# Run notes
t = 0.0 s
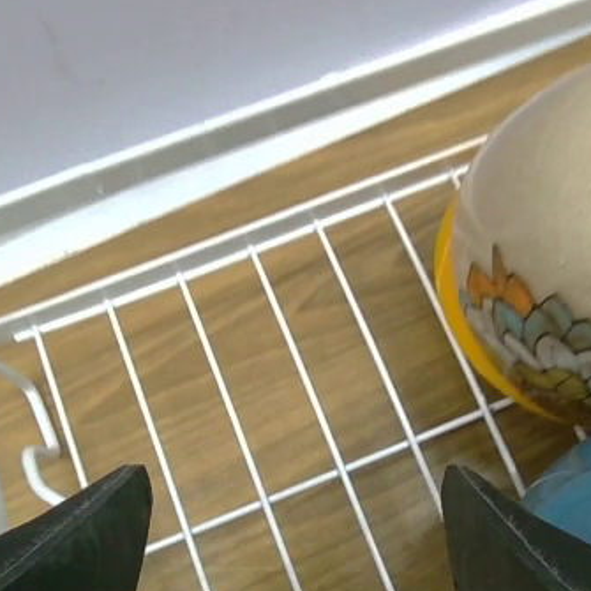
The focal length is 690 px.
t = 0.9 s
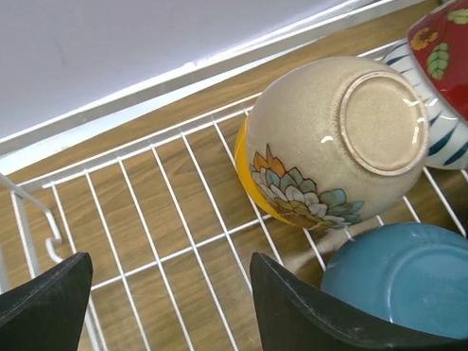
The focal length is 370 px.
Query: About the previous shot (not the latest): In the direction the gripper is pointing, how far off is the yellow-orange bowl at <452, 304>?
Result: Around 3.3 inches.
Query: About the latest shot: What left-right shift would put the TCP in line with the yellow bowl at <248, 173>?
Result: 2.0 inches to the right.
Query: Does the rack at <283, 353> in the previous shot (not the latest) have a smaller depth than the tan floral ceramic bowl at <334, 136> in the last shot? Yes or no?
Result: No.
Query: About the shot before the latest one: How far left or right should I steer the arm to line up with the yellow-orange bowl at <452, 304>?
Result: 1.9 inches to the right.
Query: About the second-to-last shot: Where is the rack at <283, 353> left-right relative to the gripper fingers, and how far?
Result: 0.4 inches to the left.
